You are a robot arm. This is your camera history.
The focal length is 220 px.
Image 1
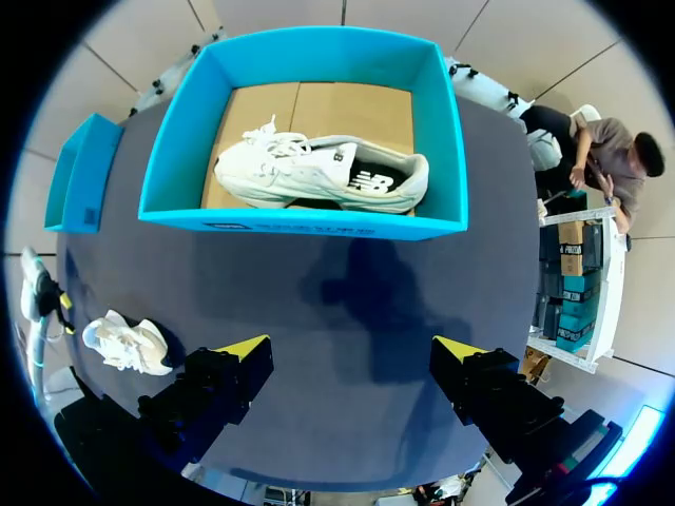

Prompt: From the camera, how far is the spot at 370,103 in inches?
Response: ~12.7 inches

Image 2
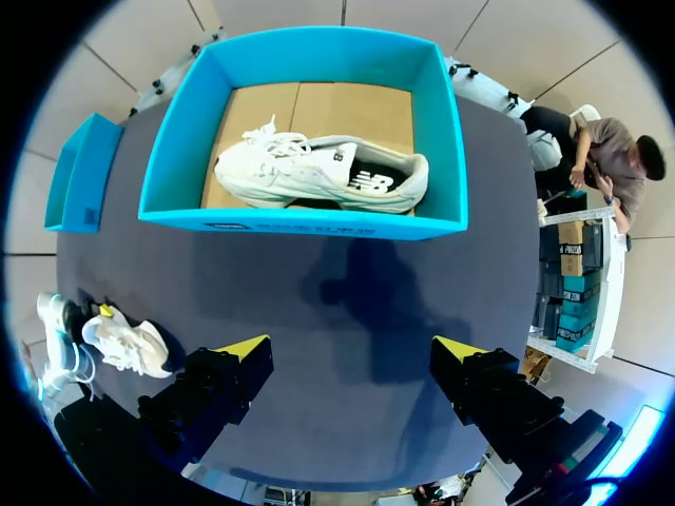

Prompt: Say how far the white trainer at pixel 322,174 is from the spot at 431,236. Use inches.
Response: ~5.7 inches

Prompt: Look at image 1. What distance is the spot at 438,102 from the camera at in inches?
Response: ~8.8 inches

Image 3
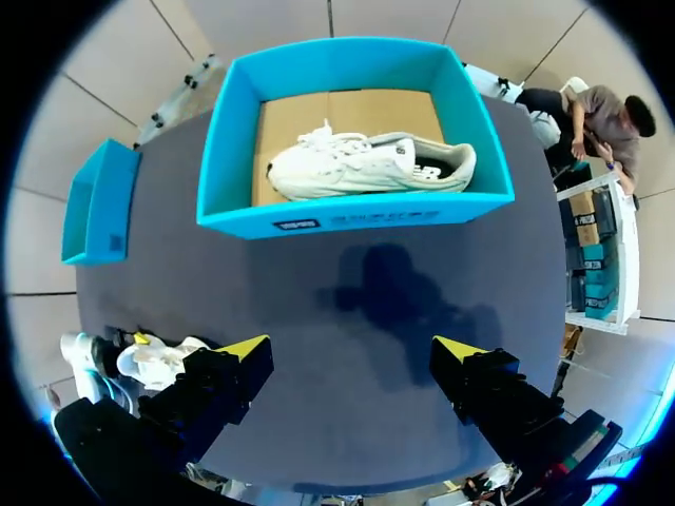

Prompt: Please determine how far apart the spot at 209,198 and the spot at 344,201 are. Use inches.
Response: ~6.5 inches

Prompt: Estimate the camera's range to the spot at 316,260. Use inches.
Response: ~13.5 inches

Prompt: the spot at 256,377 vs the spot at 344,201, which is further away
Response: the spot at 344,201

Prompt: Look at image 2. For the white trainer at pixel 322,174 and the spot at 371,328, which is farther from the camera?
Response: the spot at 371,328

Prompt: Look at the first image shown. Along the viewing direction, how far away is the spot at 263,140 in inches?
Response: ~8.8 inches

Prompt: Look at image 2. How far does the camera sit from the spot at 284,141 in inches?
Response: ~8.9 inches

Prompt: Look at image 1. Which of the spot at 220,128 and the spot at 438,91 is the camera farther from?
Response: the spot at 220,128

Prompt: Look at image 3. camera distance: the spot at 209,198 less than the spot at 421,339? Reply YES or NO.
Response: YES

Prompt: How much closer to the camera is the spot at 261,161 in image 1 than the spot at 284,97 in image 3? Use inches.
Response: 4.7 inches

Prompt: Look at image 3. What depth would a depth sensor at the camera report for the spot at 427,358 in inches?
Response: ~13.2 inches

